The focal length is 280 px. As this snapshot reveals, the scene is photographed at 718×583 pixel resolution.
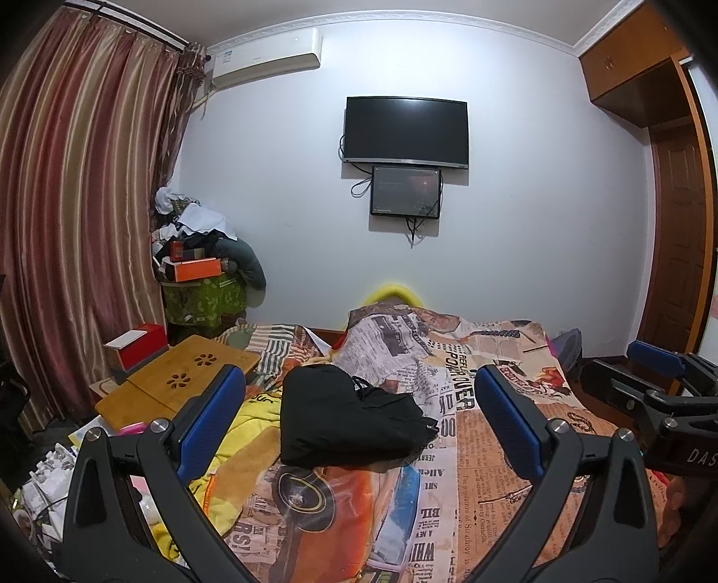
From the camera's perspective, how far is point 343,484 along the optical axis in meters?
0.40

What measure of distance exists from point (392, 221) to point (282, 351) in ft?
3.14

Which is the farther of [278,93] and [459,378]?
[278,93]

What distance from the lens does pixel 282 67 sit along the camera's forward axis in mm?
1357

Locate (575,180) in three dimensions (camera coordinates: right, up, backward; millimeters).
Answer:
(1404, 714, -1290)

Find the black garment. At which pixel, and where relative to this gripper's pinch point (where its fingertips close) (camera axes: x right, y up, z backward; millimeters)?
(348, 422), offset (-22, -202, -321)

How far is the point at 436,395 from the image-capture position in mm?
582

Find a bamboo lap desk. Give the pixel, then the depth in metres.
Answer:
[179,386], 0.626 metres

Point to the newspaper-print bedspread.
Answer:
(484,507)

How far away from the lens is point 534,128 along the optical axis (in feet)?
4.14

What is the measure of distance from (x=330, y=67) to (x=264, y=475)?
2023 millimetres

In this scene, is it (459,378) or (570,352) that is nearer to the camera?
(459,378)

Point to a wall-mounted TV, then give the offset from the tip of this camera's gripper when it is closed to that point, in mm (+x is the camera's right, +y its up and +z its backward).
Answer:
(406, 128), offset (260, 942, -1225)

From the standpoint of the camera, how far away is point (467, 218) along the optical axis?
148.9 centimetres

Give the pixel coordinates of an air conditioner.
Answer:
(267, 56)

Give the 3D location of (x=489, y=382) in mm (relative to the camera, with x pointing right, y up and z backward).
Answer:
(51, -37, -96)

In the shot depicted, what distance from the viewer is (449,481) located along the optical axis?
13.74 inches

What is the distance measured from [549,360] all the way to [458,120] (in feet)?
4.36

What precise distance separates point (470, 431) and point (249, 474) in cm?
41.5

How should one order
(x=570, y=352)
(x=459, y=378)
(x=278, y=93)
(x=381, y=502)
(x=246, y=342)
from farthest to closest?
(x=278, y=93), (x=570, y=352), (x=246, y=342), (x=459, y=378), (x=381, y=502)

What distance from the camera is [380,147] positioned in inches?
55.37

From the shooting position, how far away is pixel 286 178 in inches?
62.56

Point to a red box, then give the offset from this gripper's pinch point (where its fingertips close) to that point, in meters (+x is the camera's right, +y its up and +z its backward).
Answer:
[139,345], offset (-0.854, -0.185, -0.667)
